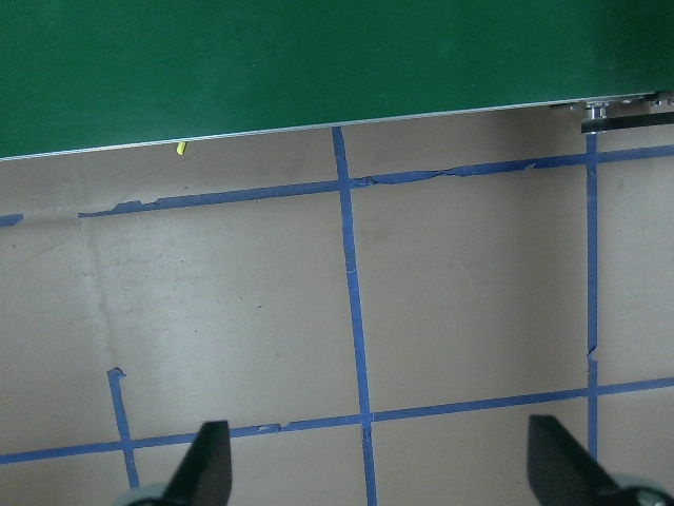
the spot at pixel column 106, row 119 observed depth = 37.6 centimeters.
measured depth of the spot at pixel column 416, row 283 = 49.4 centimeters.
the spot at pixel column 500, row 20 depth value = 37.8 centimeters.
dist the spot at pixel column 539, row 44 to the spot at pixel column 332, row 95 = 16.9 centimeters.
distance between the spot at pixel column 181, row 178 and the spot at pixel column 383, row 405 = 30.9 centimeters.
the spot at pixel column 181, row 178 range from camera = 46.6 centimeters.
depth reading for the spot at pixel column 539, row 44 = 38.3 centimeters.
